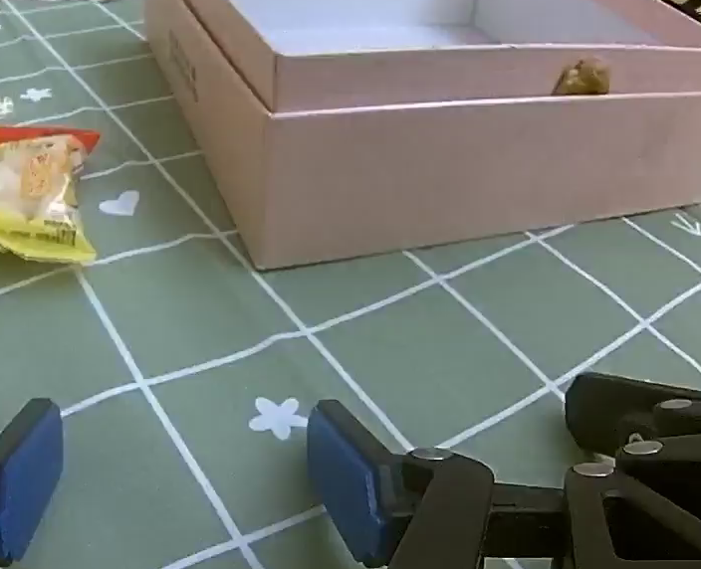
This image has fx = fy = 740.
In camera coordinates, pixel column 607, row 565 has a depth of 0.073 m.
Pixel column 394, row 410 appears at a camera distance of 0.181 m.
In this image, the depth of pixel column 98, row 394 is roughly 0.170 m.
